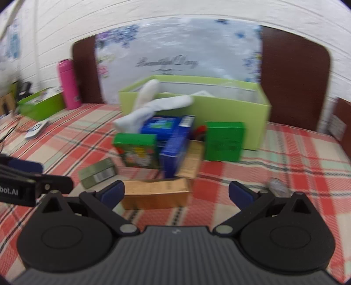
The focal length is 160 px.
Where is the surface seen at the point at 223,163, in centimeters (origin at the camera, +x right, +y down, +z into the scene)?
(7.6, 3.5, 25.3)

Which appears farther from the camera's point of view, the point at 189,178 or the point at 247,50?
the point at 247,50

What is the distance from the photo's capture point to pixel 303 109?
0.323 m

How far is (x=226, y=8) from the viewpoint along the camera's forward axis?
0.941 ft

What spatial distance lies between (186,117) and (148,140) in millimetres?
85

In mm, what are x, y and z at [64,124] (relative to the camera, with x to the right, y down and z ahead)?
(-326, -52, 396)

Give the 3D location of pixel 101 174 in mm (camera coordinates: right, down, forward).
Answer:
(-108, 48, 218)

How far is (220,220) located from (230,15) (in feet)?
1.411

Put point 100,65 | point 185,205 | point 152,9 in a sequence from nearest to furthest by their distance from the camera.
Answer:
point 185,205
point 152,9
point 100,65

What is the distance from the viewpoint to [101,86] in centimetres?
49.7

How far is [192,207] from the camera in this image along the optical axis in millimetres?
188

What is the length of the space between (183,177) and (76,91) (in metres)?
0.549

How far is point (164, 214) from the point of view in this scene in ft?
0.595

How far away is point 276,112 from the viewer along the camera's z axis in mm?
360

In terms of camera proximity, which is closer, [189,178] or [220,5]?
[189,178]

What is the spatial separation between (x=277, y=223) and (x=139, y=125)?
228mm

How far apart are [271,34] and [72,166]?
0.507 m

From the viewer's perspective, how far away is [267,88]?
0.340 metres

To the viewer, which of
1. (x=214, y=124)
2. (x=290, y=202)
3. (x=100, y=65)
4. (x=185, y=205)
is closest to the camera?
(x=290, y=202)

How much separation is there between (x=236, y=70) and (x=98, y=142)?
35.3cm

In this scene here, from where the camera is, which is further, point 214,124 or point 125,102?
point 125,102

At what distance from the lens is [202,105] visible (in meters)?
0.255

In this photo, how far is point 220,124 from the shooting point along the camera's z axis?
0.765 feet
